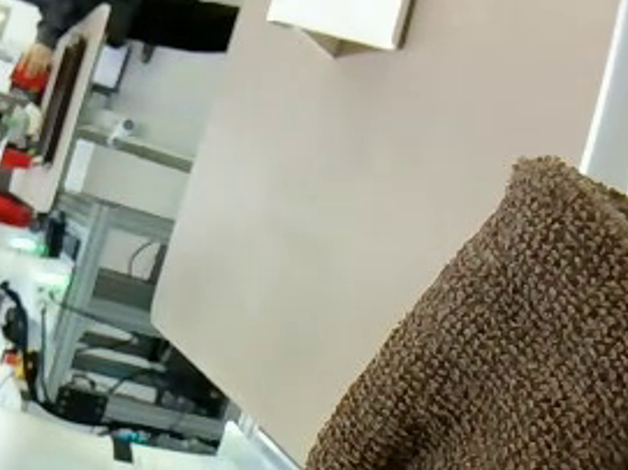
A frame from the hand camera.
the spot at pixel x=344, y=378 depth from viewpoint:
632 millimeters
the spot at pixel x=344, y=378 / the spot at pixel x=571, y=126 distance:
259 millimeters
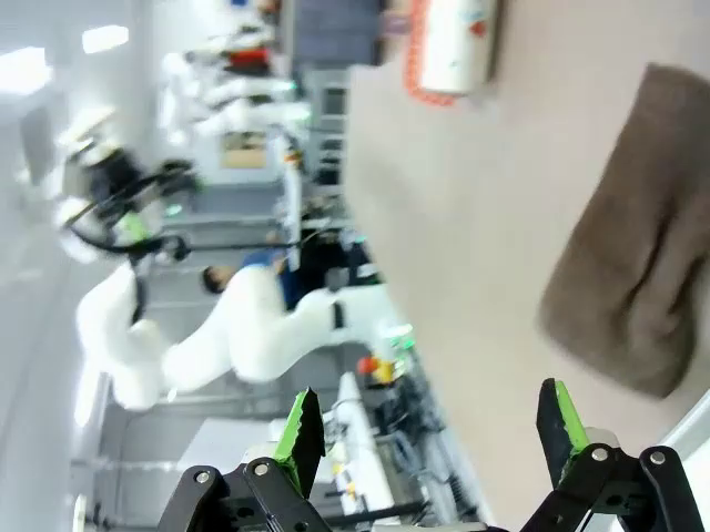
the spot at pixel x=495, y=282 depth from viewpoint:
330 millimeters
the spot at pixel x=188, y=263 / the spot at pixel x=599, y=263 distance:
4455 millimeters
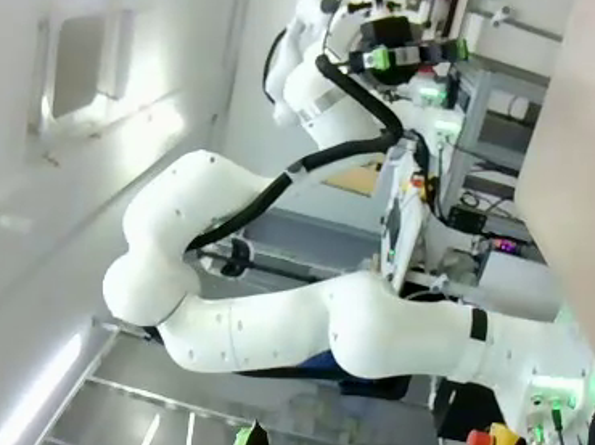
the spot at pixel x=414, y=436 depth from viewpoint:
3485 millimeters
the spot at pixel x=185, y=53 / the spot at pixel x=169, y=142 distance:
692 millimeters
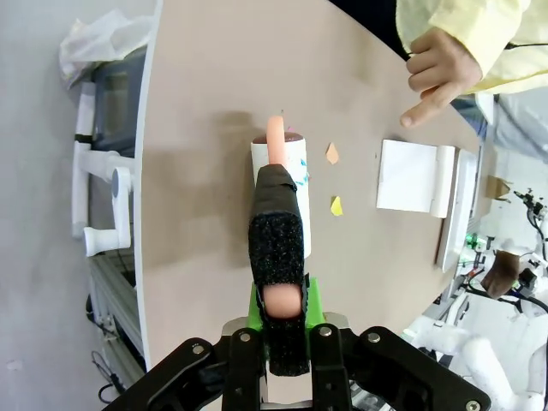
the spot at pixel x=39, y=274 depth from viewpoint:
785 millimeters
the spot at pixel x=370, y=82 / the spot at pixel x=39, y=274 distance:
1054 millimeters
